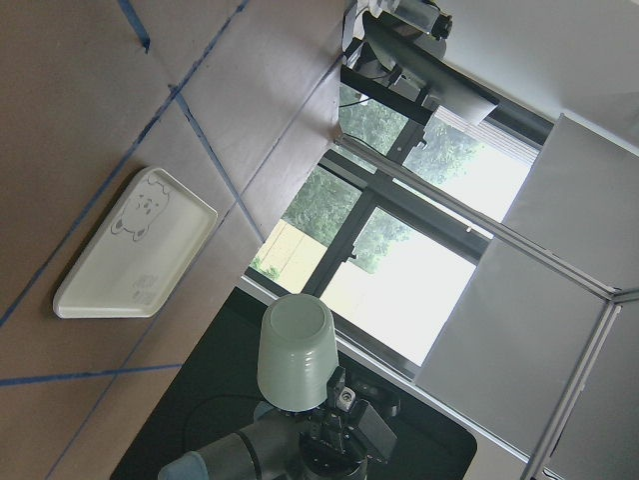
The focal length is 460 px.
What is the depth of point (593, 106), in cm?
245.4
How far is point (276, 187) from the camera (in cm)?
114.3
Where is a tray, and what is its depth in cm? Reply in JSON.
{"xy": [143, 247], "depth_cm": 69.2}
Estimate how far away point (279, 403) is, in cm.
55.0
